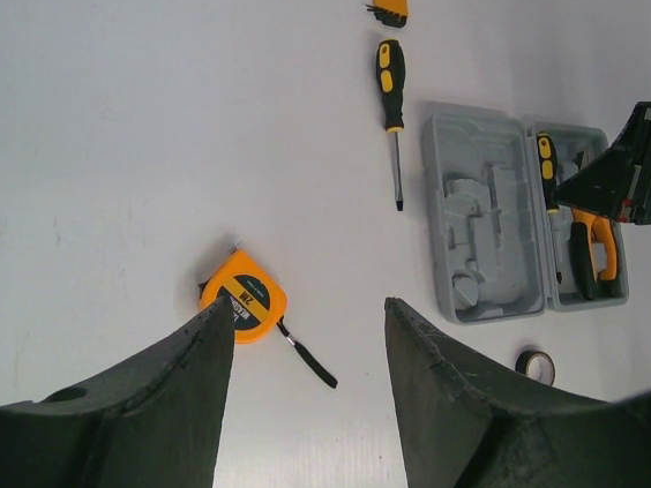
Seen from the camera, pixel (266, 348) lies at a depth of 35 cm.
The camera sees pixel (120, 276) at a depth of 31 cm.
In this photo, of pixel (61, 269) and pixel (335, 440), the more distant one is pixel (335, 440).
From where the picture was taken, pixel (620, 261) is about 51 cm away.
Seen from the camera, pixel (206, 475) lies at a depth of 11 cm.
